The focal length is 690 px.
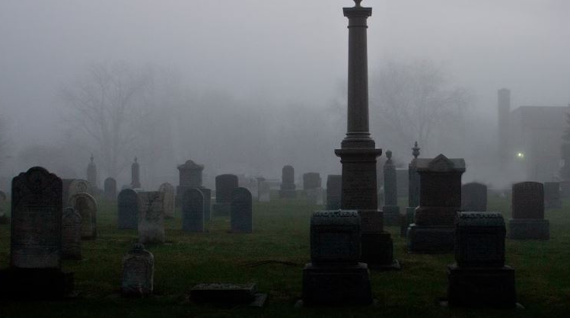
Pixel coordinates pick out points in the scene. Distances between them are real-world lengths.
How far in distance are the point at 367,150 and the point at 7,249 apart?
25.1 feet

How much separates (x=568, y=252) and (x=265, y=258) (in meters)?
6.23

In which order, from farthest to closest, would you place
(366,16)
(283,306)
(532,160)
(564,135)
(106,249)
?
(532,160)
(564,135)
(106,249)
(366,16)
(283,306)

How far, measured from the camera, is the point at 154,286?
9.57m

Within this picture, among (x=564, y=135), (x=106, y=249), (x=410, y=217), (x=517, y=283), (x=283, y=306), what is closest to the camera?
(x=283, y=306)

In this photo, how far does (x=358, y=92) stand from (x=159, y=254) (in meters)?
5.03

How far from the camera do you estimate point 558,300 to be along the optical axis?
8.57 metres

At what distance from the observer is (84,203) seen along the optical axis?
16554 millimetres

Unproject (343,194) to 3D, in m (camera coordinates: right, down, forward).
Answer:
(1.00, 0.60, 11.67)

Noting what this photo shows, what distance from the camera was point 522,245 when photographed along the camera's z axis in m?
15.1

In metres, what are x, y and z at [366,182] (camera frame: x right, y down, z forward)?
(1.38, 0.39, 11.55)

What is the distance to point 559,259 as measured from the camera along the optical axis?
12.7m

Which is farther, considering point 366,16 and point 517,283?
point 366,16

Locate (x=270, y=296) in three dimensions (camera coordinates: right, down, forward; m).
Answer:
(-0.18, 1.78, 8.92)

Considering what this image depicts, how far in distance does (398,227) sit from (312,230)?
40.3 ft

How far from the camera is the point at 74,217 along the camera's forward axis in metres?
12.7

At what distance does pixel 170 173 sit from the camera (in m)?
77.4

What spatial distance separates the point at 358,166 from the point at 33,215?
5.19 meters

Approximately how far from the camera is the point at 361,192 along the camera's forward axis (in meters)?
11.5

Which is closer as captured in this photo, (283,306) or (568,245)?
(283,306)

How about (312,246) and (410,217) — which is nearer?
(312,246)

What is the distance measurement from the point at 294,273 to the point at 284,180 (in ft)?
99.7

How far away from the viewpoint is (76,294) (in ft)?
29.8
